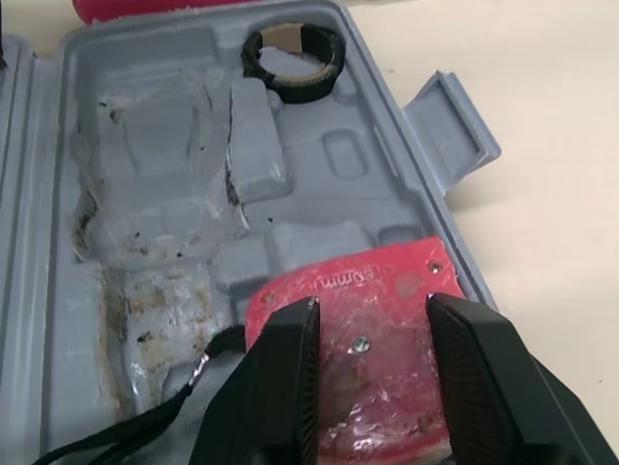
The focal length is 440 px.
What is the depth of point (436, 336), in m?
0.098
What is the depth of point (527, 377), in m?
0.066
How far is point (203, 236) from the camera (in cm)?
15.0
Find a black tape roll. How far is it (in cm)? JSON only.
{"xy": [292, 38], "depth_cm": 19.4}
